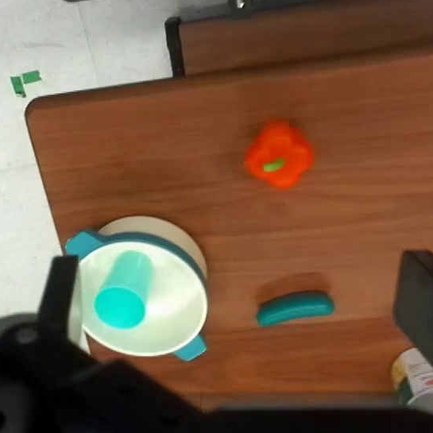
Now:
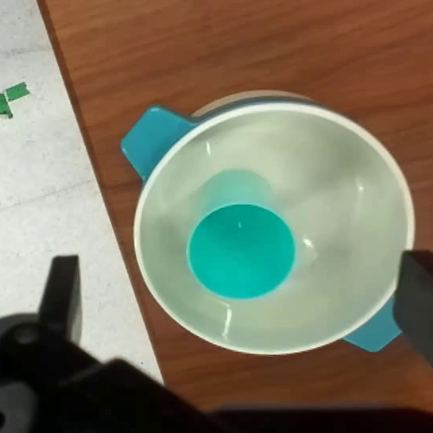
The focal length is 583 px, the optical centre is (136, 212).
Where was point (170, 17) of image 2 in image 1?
[104, 170]
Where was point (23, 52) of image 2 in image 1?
[38, 46]
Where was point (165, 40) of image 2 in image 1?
[101, 181]
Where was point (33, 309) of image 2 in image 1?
[29, 250]
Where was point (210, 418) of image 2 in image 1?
on the gripper
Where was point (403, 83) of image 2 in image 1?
[226, 222]
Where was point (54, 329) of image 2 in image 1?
on the gripper
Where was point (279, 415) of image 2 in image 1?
on the gripper
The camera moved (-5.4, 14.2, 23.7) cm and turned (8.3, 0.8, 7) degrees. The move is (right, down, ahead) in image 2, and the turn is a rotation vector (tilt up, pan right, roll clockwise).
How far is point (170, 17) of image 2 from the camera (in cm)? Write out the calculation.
In image 1: (104, 170)
Lens distortion: small
With the camera's turn undone = (104, 170) rotated by (-8.3, -0.8, -7) degrees = (96, 259)
Disparity in y = 259 - 17 = 242 px
Pixels from centre = 259 - 212 = 47 px
Depth = (focal length * move down - pixels from centre * move ahead) / disparity = (583 * 14.2 - 47 * 23.7) / 242 = (8278.6 - 1113.9) / 242 = 7164.7 / 242 = 29.6 cm
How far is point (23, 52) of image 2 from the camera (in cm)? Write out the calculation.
In image 1: (38, 46)
Lens distortion: small
With the camera's turn undone = (38, 46) rotated by (-8.3, -0.8, -7) degrees = (19, 147)
Disparity in y = 147 - 52 = 95 px
Pixels from centre = 147 - 212 = -65 px
Depth = (focal length * move down - pixels from centre * move ahead) / disparity = (583 * 14.2 - (-65) * 23.7) / 95 = (8278.6 - (-1540.5)) / 95 = 9819.1 / 95 = 103.4 cm
